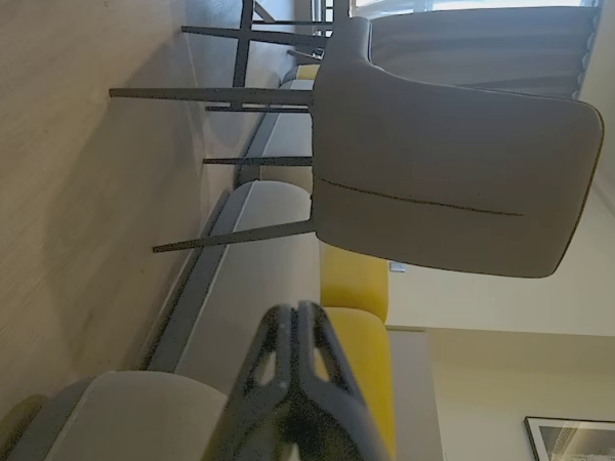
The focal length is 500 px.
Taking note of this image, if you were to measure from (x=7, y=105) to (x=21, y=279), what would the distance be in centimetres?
25.7

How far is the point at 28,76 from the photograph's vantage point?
0.766 metres

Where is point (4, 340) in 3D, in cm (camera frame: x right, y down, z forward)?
(-43.8, 15.9, 70.9)

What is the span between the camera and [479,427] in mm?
2514

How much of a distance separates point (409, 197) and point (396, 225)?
0.262 ft

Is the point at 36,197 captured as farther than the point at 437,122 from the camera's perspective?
No

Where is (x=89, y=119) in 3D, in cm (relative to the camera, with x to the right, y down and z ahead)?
(-40.6, -20.8, 93.7)

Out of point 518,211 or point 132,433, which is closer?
point 132,433

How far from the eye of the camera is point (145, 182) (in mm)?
1186

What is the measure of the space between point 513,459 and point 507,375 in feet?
1.732

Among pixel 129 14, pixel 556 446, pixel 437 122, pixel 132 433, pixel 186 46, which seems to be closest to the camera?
pixel 132 433

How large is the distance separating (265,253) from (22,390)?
0.820 m

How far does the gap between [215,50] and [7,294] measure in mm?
1224

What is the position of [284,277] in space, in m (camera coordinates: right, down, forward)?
(-0.066, 0.130, 1.401)

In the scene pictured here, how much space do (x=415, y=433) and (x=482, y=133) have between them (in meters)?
1.632

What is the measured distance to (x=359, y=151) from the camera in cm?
102.8

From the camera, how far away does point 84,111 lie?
922 mm

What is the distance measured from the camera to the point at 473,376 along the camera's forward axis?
9.151 ft

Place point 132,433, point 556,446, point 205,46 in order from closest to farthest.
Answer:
point 132,433, point 205,46, point 556,446

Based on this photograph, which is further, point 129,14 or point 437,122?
point 129,14

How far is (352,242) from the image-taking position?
1.167m

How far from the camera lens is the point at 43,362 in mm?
800

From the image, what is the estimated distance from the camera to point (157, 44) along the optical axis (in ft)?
4.049
